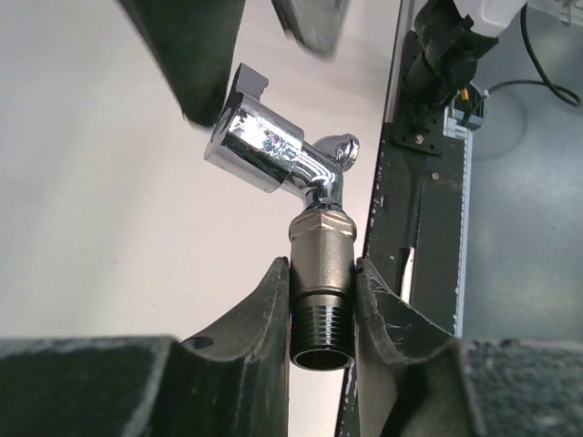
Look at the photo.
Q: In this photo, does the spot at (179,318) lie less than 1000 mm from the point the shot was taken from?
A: yes
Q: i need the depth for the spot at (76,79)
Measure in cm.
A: 47.9
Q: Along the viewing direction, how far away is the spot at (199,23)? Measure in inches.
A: 7.2
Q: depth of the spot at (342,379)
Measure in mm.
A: 411
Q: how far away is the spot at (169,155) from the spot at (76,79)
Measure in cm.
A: 14.2
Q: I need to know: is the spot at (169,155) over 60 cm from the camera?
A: no
